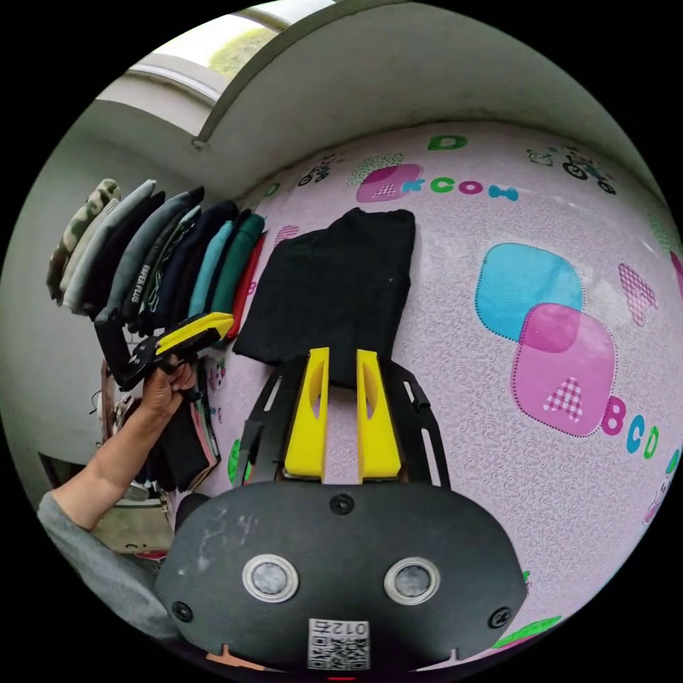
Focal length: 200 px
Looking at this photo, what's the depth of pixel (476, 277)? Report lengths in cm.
25.2 cm
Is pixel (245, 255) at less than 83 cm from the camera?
Yes
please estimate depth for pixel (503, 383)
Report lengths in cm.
20.6 cm
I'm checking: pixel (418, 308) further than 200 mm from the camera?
Yes
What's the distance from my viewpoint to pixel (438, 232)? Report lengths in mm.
299 mm
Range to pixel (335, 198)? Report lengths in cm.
49.1 cm
